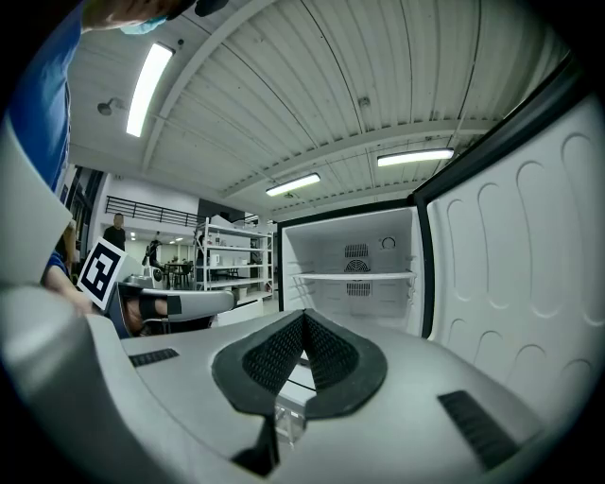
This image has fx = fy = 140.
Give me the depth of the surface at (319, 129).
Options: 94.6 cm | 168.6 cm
168.6 cm
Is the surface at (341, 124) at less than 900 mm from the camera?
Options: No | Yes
No
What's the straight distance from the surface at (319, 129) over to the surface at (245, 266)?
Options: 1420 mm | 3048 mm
3048 mm
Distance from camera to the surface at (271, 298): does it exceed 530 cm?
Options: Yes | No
No
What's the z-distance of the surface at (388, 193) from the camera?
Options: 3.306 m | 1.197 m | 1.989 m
3.306 m
